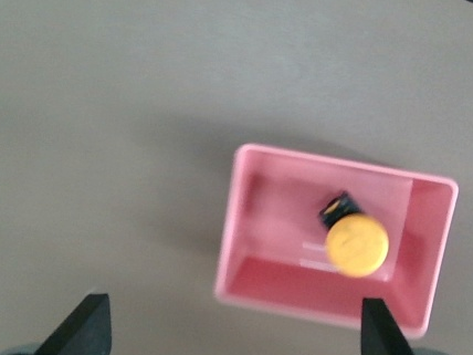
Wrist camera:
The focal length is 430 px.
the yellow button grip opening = 3.9 cm
